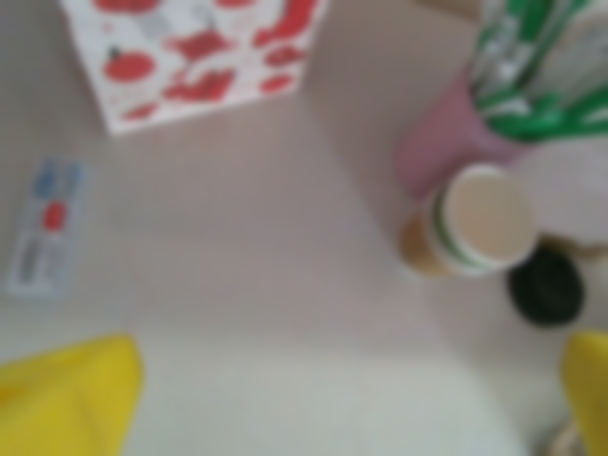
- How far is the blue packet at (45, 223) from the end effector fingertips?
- roughly 36.1 centimeters
